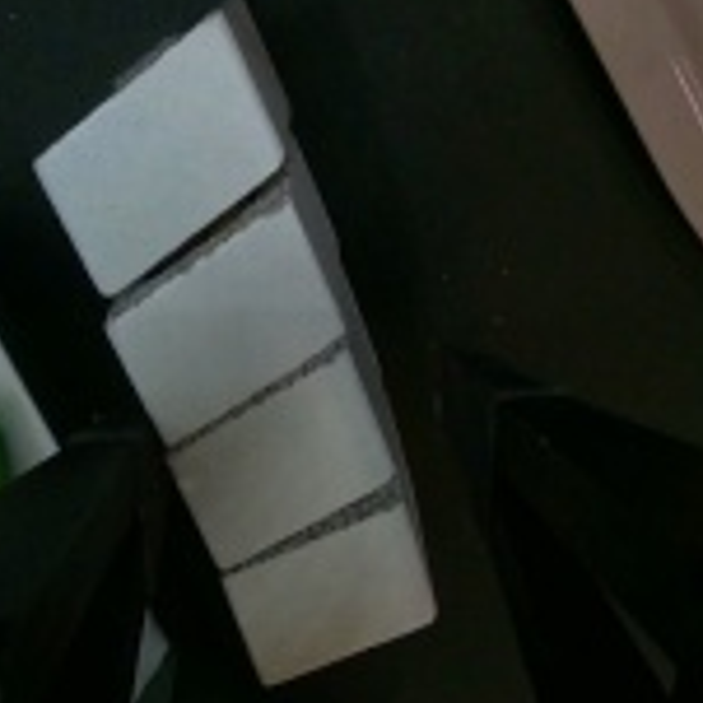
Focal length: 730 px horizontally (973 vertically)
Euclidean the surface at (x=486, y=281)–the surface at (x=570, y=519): 7.1 centimetres
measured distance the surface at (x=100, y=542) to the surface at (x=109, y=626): 1.9 centimetres
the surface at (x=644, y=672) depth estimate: 11.3 centimetres
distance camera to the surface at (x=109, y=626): 11.2 centimetres
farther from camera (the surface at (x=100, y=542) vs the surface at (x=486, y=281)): the surface at (x=486, y=281)
